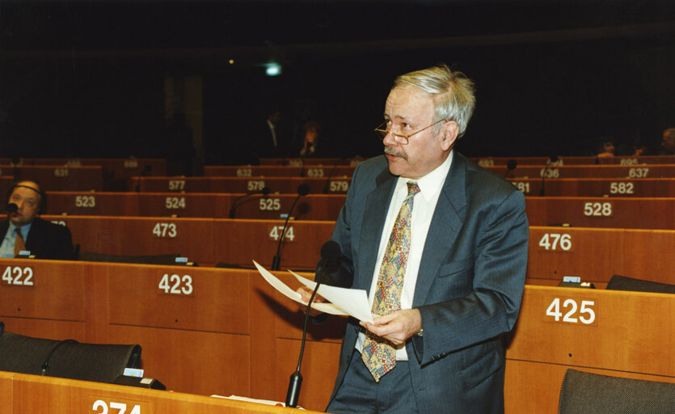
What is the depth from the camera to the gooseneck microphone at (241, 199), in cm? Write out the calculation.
Edge pixels: (227, 215), (269, 188)
Real size across the view ≈ 42.5 cm
Size in the image = √((269 - 227)² + (215 - 188)²) = 50 px
Focal length ≈ 640 px
Distance from the camera = focal length · real size / size in the image = 640 · 42.5 / 50 = 544.0 cm
